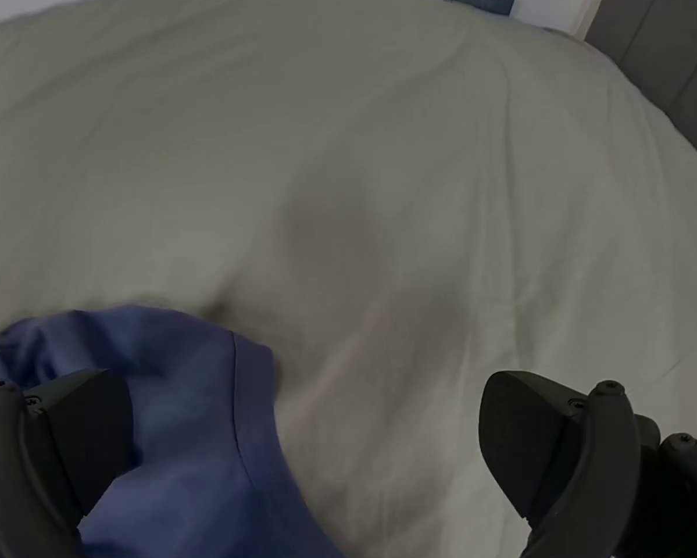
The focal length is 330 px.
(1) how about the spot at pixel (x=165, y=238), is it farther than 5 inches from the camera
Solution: Yes.
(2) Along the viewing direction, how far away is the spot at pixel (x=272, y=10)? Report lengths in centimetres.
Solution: 31.6 centimetres.
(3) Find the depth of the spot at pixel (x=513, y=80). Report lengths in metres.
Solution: 0.311 metres.
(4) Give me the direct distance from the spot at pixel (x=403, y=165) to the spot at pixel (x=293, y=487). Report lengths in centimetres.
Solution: 20.4 centimetres.
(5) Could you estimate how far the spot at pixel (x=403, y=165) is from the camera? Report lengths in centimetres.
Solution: 22.0 centimetres.
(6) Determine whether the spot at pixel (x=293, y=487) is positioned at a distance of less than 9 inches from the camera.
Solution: Yes.
